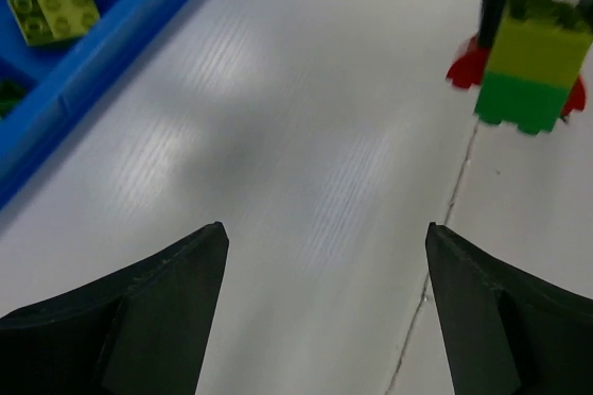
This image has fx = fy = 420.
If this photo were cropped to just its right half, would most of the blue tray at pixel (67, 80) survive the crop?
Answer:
no
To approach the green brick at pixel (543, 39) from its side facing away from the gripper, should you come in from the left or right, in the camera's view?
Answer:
right
